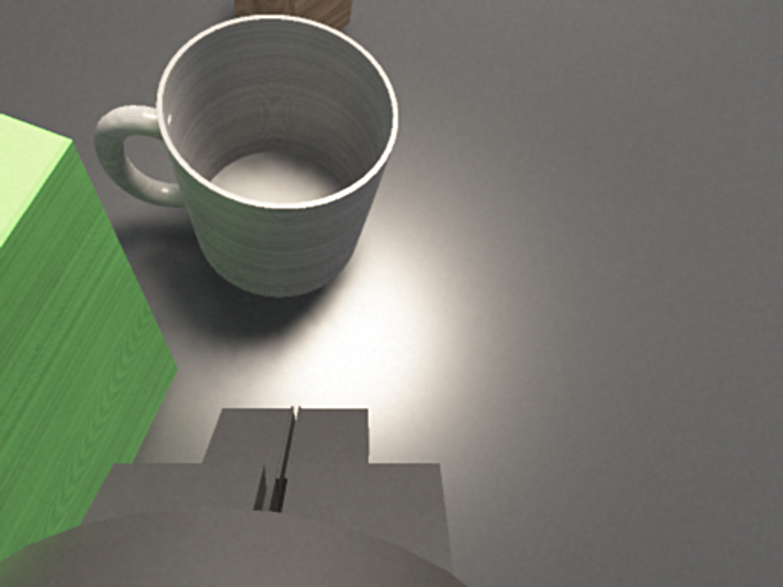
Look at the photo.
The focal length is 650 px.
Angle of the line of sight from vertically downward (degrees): 25°
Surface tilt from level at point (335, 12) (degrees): 90°
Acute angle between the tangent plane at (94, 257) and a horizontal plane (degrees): 90°
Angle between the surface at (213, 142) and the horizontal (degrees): 87°
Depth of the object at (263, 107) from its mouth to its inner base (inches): 3.0 in
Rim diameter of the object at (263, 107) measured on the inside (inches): 3.1 in
